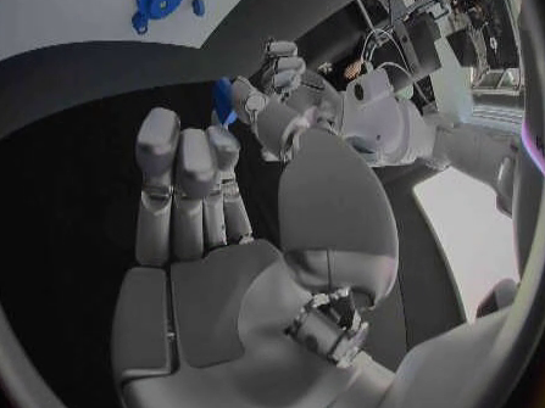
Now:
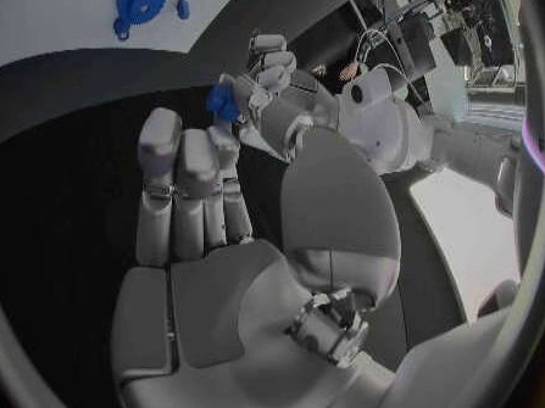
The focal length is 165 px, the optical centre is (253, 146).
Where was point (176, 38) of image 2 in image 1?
[191, 33]
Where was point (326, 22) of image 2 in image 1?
[332, 20]
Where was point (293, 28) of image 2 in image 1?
[300, 26]
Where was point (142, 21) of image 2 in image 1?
[160, 16]
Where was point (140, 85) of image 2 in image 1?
[154, 79]
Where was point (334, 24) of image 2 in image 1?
[341, 23]
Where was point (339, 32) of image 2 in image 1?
[346, 30]
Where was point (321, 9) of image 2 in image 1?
[328, 7]
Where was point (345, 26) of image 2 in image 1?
[352, 24]
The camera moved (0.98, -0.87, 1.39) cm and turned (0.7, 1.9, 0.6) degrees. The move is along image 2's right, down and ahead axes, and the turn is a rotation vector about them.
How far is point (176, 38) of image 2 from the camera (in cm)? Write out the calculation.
Same point in image 1: (191, 33)
Lens distortion: too large to triangulate
Depth: about 24.8 cm
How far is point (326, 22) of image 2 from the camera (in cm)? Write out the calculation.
Same point in image 1: (332, 20)
Lens distortion: too large to triangulate
Depth: about 102.1 cm
